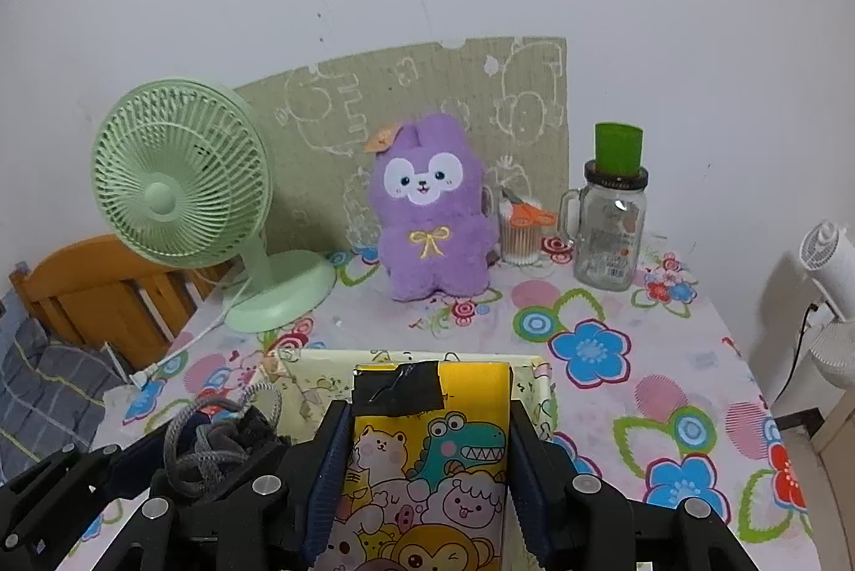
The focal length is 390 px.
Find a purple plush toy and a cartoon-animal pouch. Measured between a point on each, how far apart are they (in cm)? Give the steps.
Purple plush toy: pixel (426, 182), depth ≈ 40.9 cm
Cartoon-animal pouch: pixel (416, 532), depth ≈ 8.9 cm
Gap in the image plane ≈ 20.2 cm
Depth gap = 40.9 - 8.9 = 32.0 cm
Distance = sqrt(gap in the image plane^2 + depth gap^2) = sqrt(20.2^2 + 32.0^2) = 37.8 cm
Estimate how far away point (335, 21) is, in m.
0.369
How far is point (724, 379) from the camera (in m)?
0.287
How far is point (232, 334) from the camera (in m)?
0.456
